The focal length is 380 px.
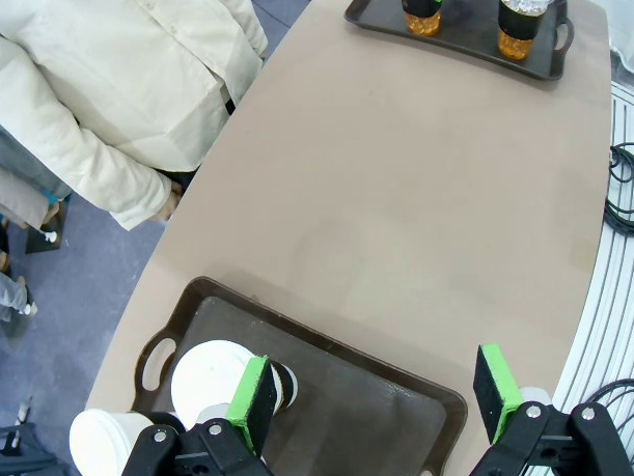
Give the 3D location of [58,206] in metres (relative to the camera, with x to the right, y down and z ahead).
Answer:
(-1.429, -0.178, 1.737)

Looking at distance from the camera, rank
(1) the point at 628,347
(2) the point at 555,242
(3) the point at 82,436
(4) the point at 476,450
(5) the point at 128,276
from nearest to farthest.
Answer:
(3) the point at 82,436 < (4) the point at 476,450 < (2) the point at 555,242 < (1) the point at 628,347 < (5) the point at 128,276

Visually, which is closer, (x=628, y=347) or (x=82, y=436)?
(x=82, y=436)

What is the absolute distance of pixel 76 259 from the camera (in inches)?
64.01

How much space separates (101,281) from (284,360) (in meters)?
1.466

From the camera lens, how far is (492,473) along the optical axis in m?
0.066

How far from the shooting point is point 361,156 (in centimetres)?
52.2

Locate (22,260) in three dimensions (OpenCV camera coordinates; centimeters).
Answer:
(-173.0, 12.6, 172.6)

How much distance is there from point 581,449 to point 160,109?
2.065ft

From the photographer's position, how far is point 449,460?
0.378 meters

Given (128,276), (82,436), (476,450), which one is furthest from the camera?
(128,276)

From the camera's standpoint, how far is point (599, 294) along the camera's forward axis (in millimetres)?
518

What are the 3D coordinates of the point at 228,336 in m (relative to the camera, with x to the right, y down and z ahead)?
(-0.118, 0.131, 0.480)

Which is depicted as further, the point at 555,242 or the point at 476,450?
the point at 555,242

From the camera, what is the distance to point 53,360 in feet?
4.906

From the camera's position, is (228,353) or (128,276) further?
(128,276)

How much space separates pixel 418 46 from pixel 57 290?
1920 mm

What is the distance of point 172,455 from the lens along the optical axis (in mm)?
83

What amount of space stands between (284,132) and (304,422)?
414 mm

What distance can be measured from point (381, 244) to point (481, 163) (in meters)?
0.185

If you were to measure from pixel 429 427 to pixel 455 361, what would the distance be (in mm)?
86

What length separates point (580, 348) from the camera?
0.500 meters

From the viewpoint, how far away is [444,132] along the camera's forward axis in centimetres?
50.7
